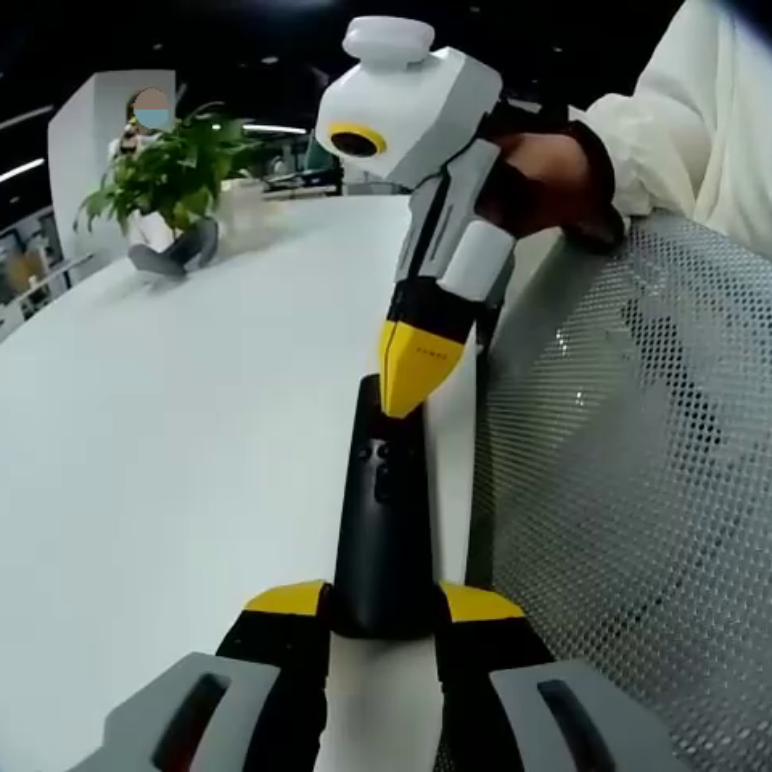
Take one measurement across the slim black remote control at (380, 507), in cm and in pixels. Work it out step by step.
True size ≈ 3.6 cm
Endpoints: (343, 507), (428, 507)
Apparent size = 428 - 343 = 85 px
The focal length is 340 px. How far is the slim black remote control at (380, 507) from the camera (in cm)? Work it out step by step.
Depth = focal length · true size / apparent size = 340 · 3.6 / 85 = 14.4 cm
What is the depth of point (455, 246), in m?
0.111
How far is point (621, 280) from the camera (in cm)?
14.6
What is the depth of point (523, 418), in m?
0.184
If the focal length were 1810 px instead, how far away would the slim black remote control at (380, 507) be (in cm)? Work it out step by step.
Depth = focal length · true size / apparent size = 1810 · 3.6 / 85 = 76.7 cm
